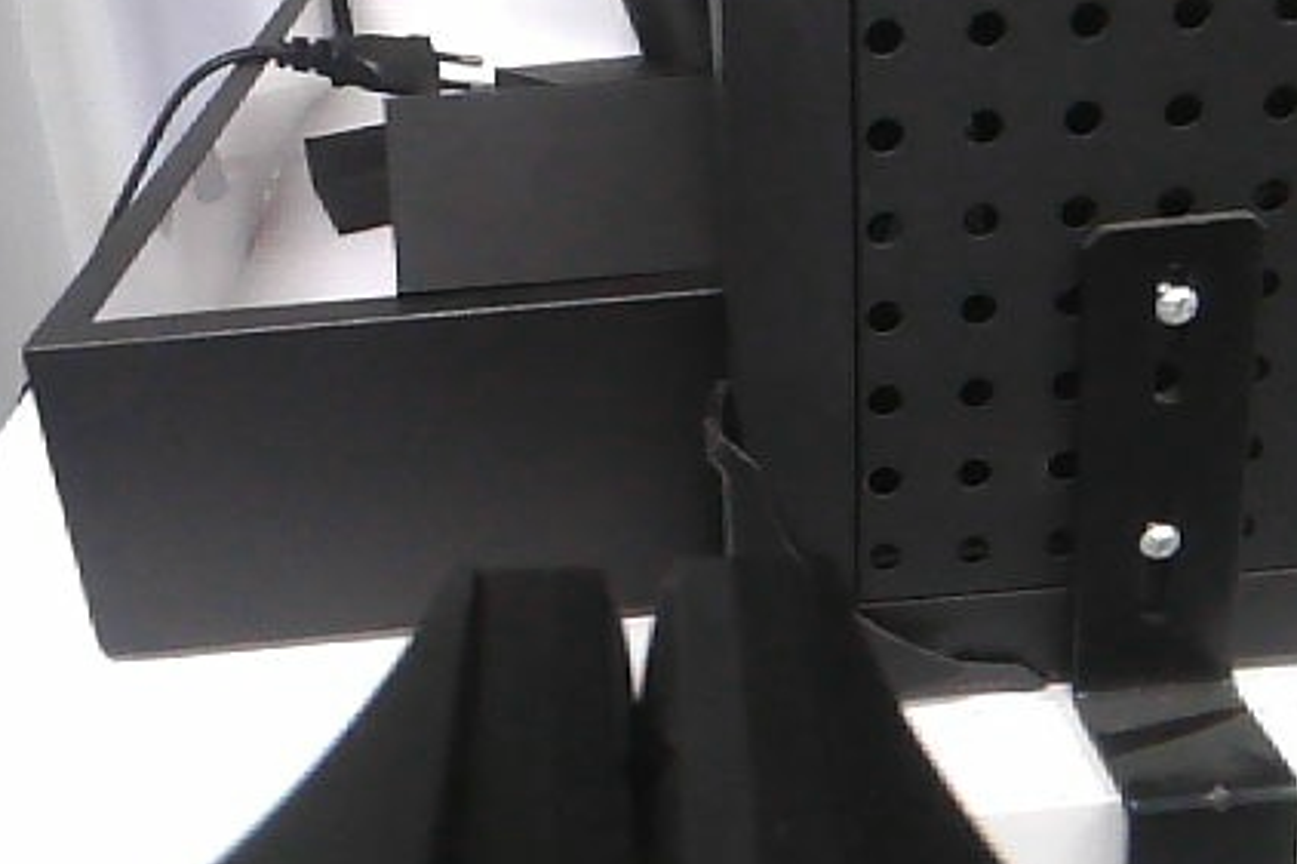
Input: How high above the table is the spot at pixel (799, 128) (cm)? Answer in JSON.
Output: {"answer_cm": 11.6}
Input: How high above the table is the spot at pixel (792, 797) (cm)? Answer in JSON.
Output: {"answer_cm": 14.7}
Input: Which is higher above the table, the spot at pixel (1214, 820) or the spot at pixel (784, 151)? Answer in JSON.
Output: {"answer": "spot at pixel (784, 151)"}
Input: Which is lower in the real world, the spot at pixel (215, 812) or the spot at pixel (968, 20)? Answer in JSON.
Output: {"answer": "spot at pixel (215, 812)"}
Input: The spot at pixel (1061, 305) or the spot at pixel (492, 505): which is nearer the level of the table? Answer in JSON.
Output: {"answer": "spot at pixel (492, 505)"}
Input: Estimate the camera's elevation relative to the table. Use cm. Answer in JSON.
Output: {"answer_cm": 21.0}
